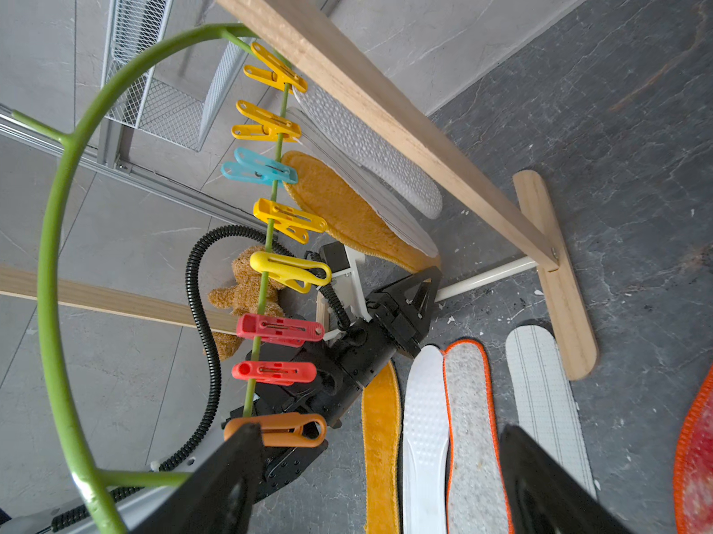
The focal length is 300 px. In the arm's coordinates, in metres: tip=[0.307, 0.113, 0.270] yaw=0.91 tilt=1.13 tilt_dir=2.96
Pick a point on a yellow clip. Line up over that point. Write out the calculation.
Yellow clip: at (285, 268)
Where the gripper would land: (596, 435)
Offset right in the image ≈ -0.113 m
Offset up in the image ≈ 0.100 m
Image right, in the arm's axes = (cos(yaw), sin(yaw)) = (cos(0.91), sin(0.91)) = (0.614, 0.790)
Image up, in the arm's axes = (-sin(yaw), cos(yaw)) = (-0.790, 0.614)
Move = offset right × image right + offset up × image up = -0.113 × (0.614, 0.790) + 0.100 × (-0.790, 0.614) = (-0.148, -0.028) m
New position = tip + move = (0.307, 0.113) + (-0.148, -0.028) = (0.159, 0.085) m
Length of the move = √((-0.148)² + (-0.028)²) = 0.151 m
Lined up before the move (within 0.02 m)? 0.151 ≥ 0.02, so no
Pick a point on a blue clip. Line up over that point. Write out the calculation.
Blue clip: at (256, 169)
Where the gripper would land: (596, 435)
Offset right in the image ≈ -0.113 m
Offset up in the image ≈ 0.164 m
Image right, in the arm's axes = (cos(yaw), sin(yaw)) = (cos(0.91), sin(0.91)) = (0.614, 0.790)
Image up, in the arm's axes = (-sin(yaw), cos(yaw)) = (-0.790, 0.614)
Move = offset right × image right + offset up × image up = -0.113 × (0.614, 0.790) + 0.164 × (-0.790, 0.614) = (-0.199, 0.011) m
New position = tip + move = (0.307, 0.113) + (-0.199, 0.011) = (0.108, 0.124) m
Length of the move = √((-0.199)² + 0.011²) = 0.199 m
Lined up before the move (within 0.02 m)? 0.199 ≥ 0.02, so no
